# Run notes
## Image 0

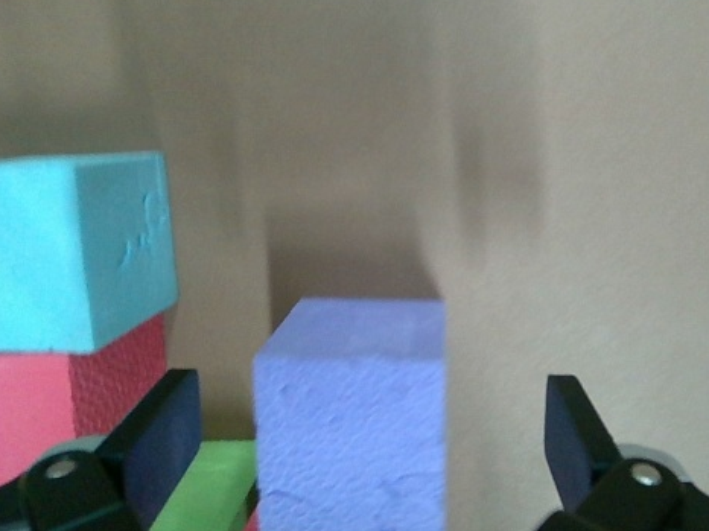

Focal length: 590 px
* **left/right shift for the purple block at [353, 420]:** left 7 mm
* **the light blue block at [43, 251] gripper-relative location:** left 104 mm, then up 39 mm, then forward 20 mm
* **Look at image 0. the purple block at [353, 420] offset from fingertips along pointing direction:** 13 mm
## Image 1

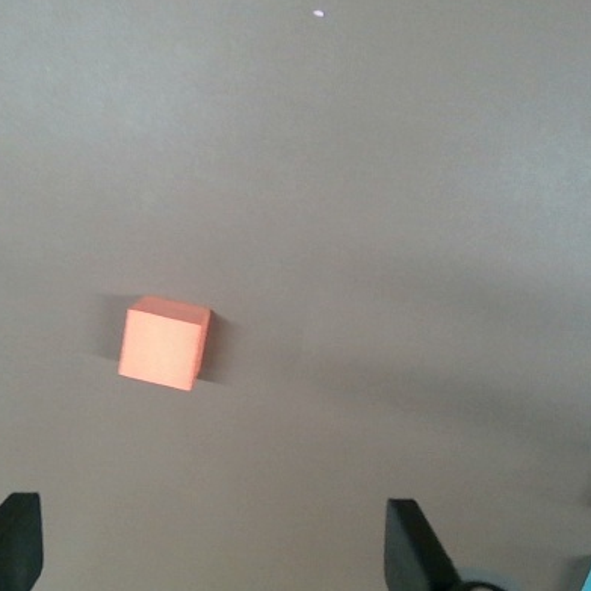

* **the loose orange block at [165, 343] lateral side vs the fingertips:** left
